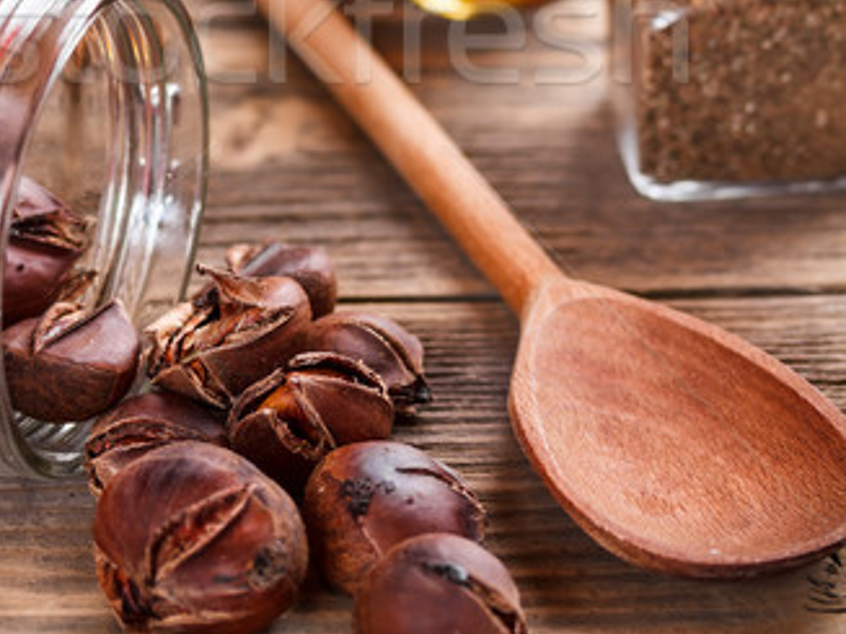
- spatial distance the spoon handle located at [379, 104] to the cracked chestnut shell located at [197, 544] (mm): 134
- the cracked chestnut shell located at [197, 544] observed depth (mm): 431
